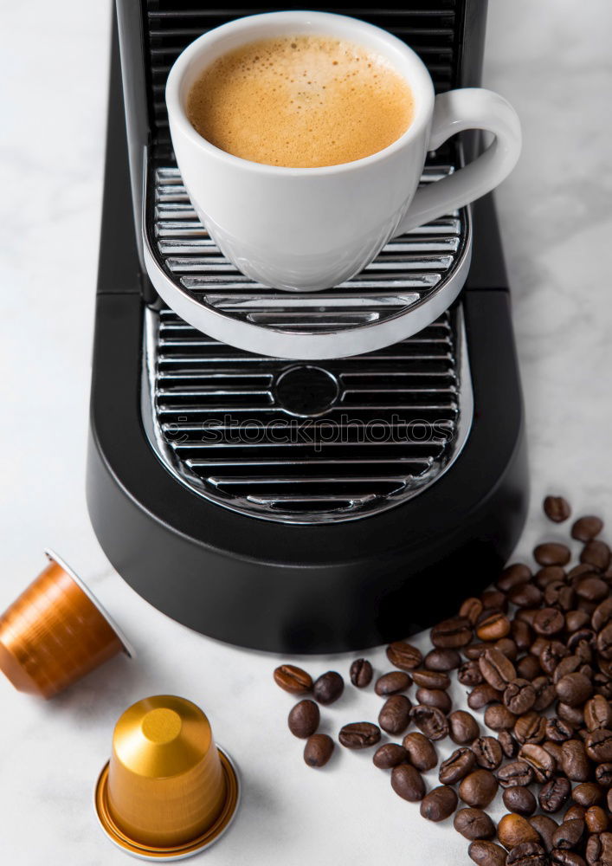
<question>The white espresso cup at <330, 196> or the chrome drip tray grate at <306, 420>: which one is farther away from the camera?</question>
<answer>chrome drip tray grate</answer>
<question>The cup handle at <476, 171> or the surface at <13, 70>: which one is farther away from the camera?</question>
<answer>surface at <13, 70></answer>
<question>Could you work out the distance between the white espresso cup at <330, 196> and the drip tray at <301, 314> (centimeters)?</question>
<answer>5.7</answer>
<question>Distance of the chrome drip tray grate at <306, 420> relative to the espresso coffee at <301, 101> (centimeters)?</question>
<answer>9.4</answer>
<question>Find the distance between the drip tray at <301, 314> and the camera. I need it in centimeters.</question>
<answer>51.6</answer>
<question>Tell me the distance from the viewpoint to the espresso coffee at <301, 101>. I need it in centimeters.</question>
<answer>48.7</answer>
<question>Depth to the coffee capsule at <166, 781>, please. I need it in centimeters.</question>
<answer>48.8</answer>
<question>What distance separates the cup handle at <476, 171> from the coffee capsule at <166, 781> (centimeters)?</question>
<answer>17.2</answer>
